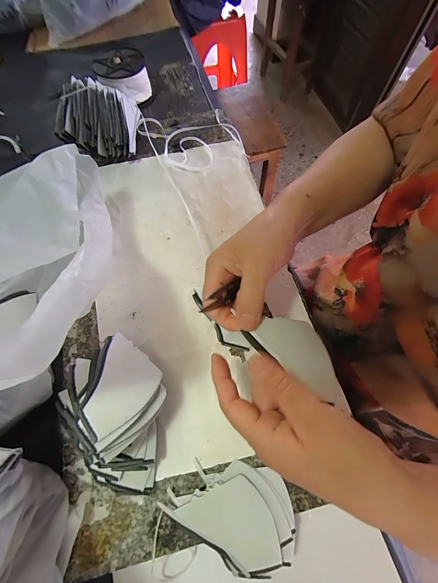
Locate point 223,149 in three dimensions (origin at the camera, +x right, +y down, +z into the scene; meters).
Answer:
(0.008, -0.241, 0.425)

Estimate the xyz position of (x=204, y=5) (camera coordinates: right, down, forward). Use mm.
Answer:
(-59, -1188, 1043)

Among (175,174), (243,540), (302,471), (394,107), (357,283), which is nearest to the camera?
(302,471)

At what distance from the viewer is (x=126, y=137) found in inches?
15.14

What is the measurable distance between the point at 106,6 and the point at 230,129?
20.44 inches

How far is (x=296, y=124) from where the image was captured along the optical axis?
156.6cm

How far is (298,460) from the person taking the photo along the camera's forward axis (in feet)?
0.539

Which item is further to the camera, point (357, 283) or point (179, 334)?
point (357, 283)

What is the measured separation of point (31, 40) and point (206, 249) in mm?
751

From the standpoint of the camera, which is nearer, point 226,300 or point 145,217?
point 226,300

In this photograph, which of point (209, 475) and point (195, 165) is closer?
point (209, 475)

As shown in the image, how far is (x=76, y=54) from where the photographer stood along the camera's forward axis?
0.591 metres

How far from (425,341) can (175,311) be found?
25.7 centimetres

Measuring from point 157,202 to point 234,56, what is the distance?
1.512 meters

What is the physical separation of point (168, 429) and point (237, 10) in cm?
170.5

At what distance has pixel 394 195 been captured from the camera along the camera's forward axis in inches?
10.91

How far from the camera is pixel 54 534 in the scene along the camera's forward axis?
219 mm

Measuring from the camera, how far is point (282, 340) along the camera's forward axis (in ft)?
0.728

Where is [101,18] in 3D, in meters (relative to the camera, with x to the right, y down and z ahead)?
(-0.291, -0.679, 0.624)

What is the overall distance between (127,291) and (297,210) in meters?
0.224

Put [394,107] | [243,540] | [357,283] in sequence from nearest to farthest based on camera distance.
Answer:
1. [243,540]
2. [394,107]
3. [357,283]

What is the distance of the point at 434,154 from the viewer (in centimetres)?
23.3

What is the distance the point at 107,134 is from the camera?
0.381 meters
